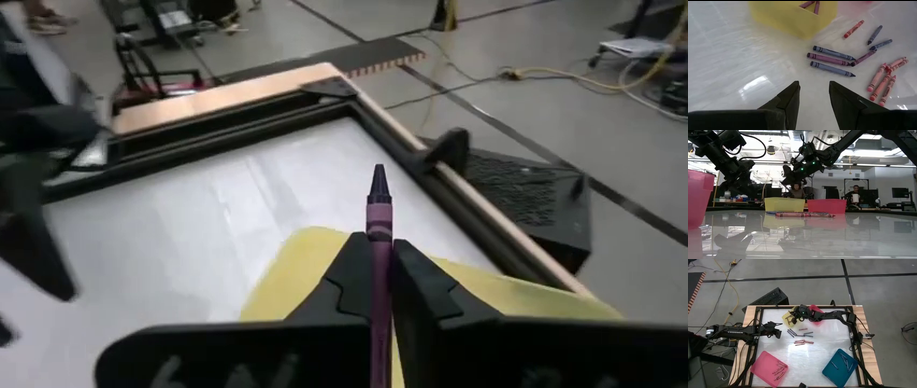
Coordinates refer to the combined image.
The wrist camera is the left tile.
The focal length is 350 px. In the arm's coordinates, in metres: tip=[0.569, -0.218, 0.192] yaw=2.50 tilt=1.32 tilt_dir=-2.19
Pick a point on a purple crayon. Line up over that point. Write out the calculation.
Purple crayon: pixel (377, 232)
Spot straight below the gripper: (379, 254)
Gap right in the picture ≈ -0.001 m
Gap up in the picture ≈ 0.001 m
Picture right, in the arm's axes = (cos(yaw), sin(yaw)) = (cos(2.50), sin(2.50)) = (-0.801, 0.598)
Picture up, in the arm's axes = (-sin(yaw), cos(yaw)) = (-0.598, -0.801)
Move = gap right * picture right + gap up * picture up = -0.001 * (-0.801, 0.598) + 0.001 * (-0.598, -0.801) = (0.000, -0.001) m
New position = tip + move = (0.569, -0.218) + (0.000, -0.001) = (0.569, -0.219) m
Distance to move = sqrt(0.000^2 + (-0.001)^2) = 0.001 m
Already lined up (within 0.02 m)? 0.001 < 0.02, so yes
